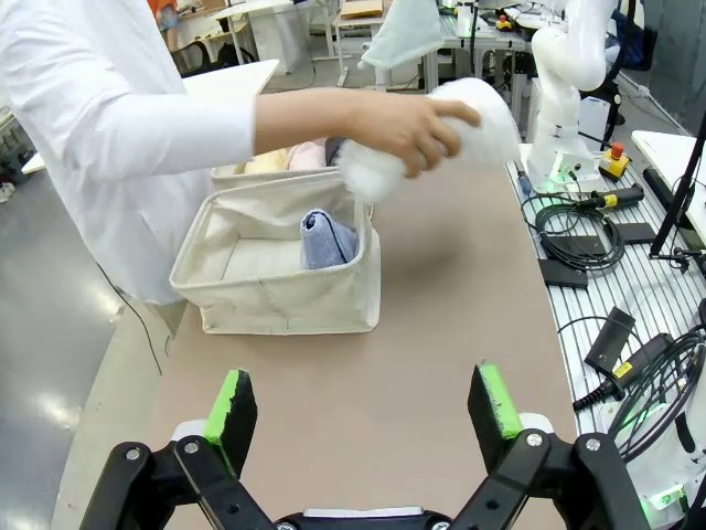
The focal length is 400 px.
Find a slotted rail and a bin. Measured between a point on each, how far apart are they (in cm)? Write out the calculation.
Slotted rail: at (607, 289), depth: about 73.2 cm
Bin: at (277, 299), depth: about 52.5 cm
Gap across the image: about 64.5 cm
Depth gap = 73.2 - 52.5 = 20.7 cm
Straight-line distance = sqrt(gap across the image^2 + depth gap^2) = sqrt(64.5^2 + 20.7^2) = 67.7 cm
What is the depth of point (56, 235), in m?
2.467
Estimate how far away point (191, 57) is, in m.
3.369
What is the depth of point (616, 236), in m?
0.791
